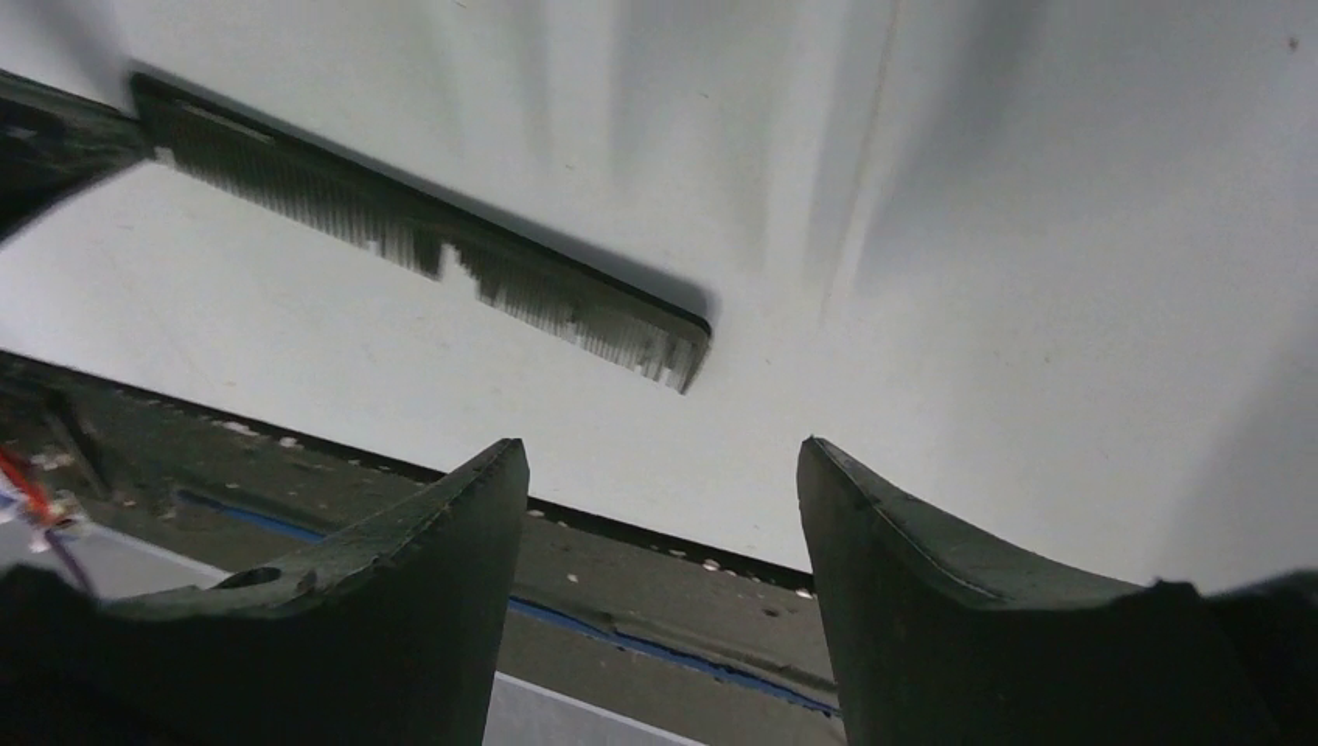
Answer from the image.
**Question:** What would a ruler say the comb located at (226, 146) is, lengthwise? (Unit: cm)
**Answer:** 18.2 cm

